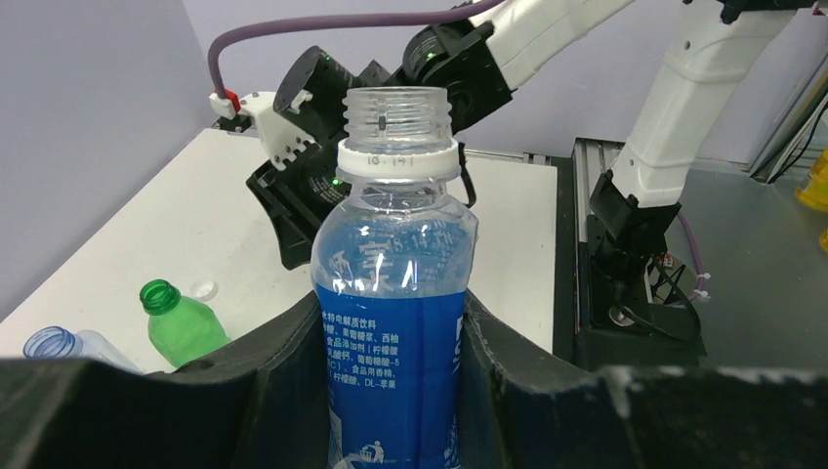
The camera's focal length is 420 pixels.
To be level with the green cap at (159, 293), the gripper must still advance 119 mm.
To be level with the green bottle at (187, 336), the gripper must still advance 100 mm.
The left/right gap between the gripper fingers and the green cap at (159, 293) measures 225 mm to the left.
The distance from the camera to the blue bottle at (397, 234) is 101 mm.
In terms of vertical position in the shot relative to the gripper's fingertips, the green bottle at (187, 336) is further down.
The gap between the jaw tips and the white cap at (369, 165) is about 59 mm.
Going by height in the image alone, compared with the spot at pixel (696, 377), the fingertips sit higher.
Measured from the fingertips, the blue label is 51 mm away.
